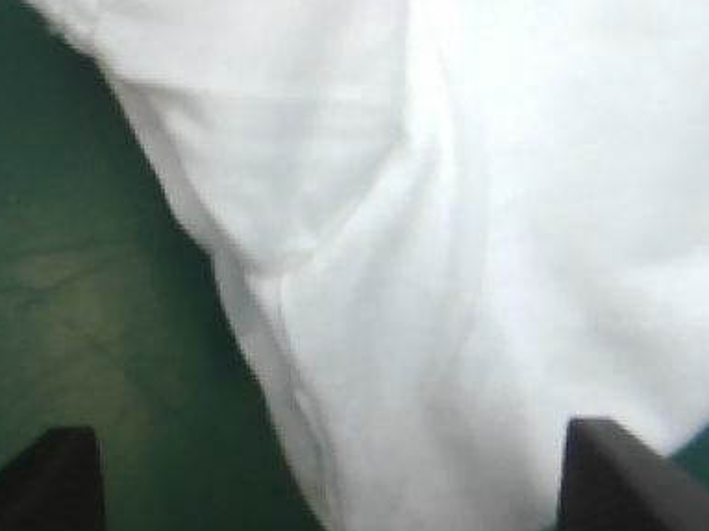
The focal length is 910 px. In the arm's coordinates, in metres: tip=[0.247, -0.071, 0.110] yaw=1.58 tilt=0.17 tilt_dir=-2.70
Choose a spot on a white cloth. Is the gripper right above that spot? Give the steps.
White cloth: pixel (530, 135)
Where the gripper would land: (342, 431)
Error right in the picture: about 0.029 m
Error up in the picture: about 0.042 m
Picture right, in the arm's axes = (cos(yaw), sin(yaw)) = (cos(1.58), sin(1.58)) = (-0.009, 1.000)
Picture up, in the arm's axes = (-sin(yaw), cos(yaw)) = (-1.000, -0.009)
Move = error right * picture right + error up * picture up = 0.029 * (-0.009, 1.000) + 0.042 * (-1.000, -0.009) = (-0.042, 0.029) m
New position = tip + move = (0.247, -0.071) + (-0.042, 0.029) = (0.205, -0.042) m
Distance to move = sqrt((-0.042)^2 + 0.029^2) = 0.051 m
Lined up (within 0.02 m)? 0.051 >= 0.02, so no
